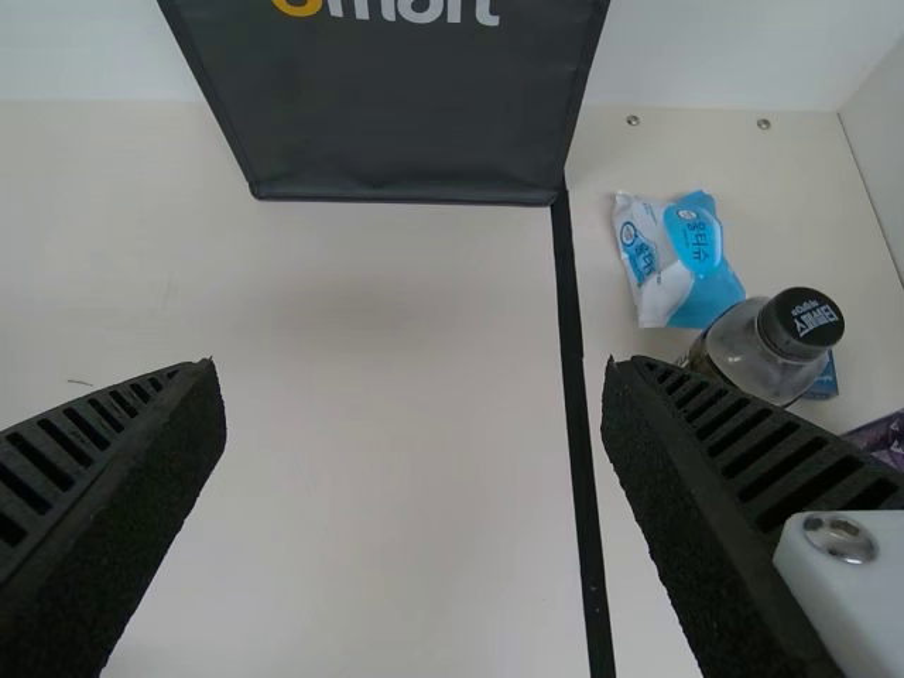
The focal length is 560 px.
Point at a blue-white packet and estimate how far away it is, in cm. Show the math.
Pixel: (682, 278)
Edges: (626, 269), (722, 244)
Apparent size = √((722 − 626)² + (269 − 244)²) = 99 px
True size ≈ 7.9 cm
Distance = focal length × true size ÷ apparent size = 560 × 7.9 ÷ 99 = 44.7 cm
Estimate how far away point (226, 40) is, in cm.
38.9
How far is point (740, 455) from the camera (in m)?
0.080
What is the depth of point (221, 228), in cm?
52.3
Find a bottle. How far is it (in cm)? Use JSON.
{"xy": [767, 346], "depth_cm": 31.8}
